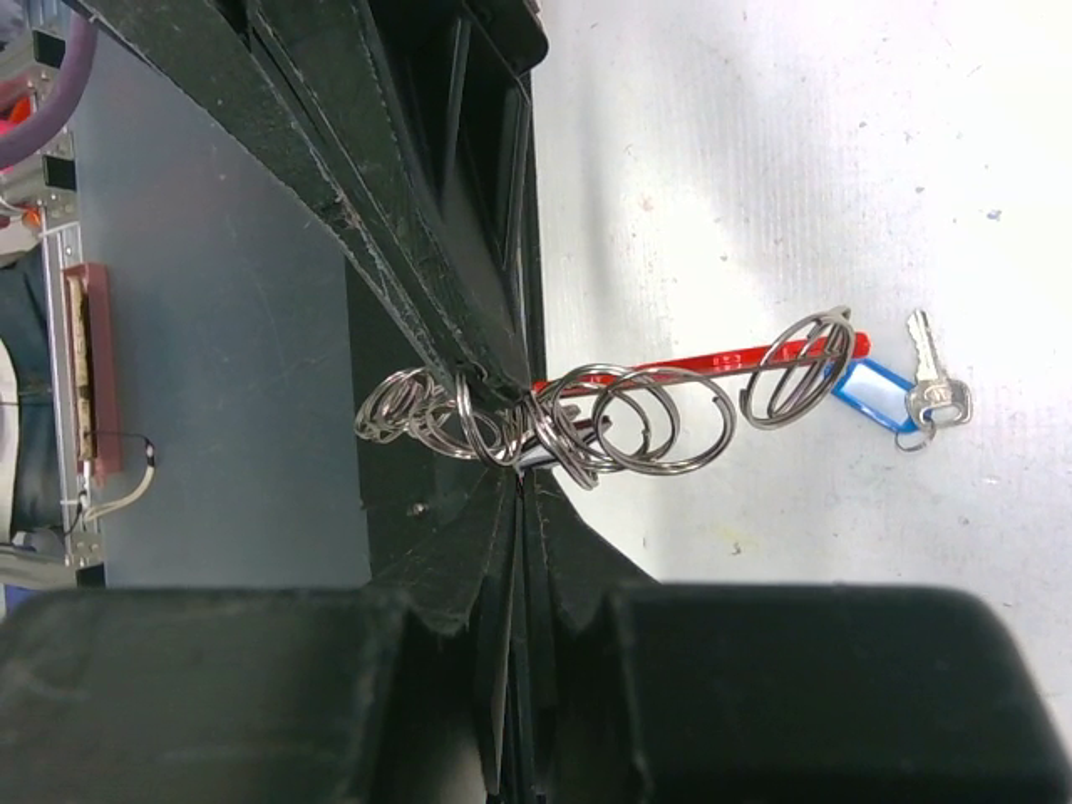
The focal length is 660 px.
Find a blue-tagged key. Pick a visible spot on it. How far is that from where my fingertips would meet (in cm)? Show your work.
Where the fingertips would meet: at (519, 483), depth ≈ 14.9 cm
Blue-tagged key: at (868, 386), depth ≈ 30.0 cm
Ahead = object depth − fingertip depth = 30.0 − 14.9 = 15.1 cm
Right of the fingertips ≈ 15.7 cm
Down from the fingertips ≈ -2.5 cm
Distance = √(ahead² + right² + down²) = √(15.1² + 15.7² + (-2.5)²) = 21.9 cm
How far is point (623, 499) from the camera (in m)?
0.368
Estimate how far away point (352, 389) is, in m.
0.469
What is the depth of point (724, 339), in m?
0.335
